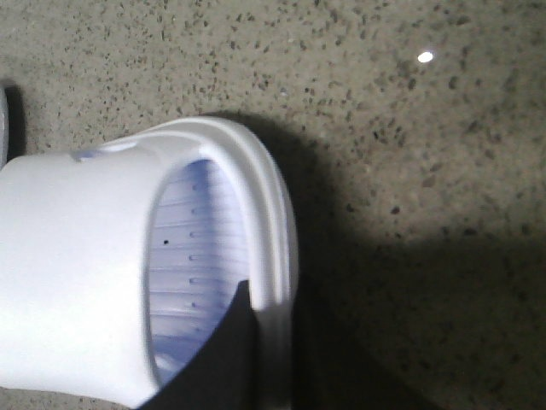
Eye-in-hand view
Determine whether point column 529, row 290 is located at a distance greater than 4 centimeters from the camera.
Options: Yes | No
Yes

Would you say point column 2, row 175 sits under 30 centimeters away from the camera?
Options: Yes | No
Yes

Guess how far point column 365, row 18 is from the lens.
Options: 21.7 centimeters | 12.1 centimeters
12.1 centimeters

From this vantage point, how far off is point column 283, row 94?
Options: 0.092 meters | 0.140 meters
0.140 meters

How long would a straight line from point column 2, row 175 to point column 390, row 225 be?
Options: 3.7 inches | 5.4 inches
5.4 inches

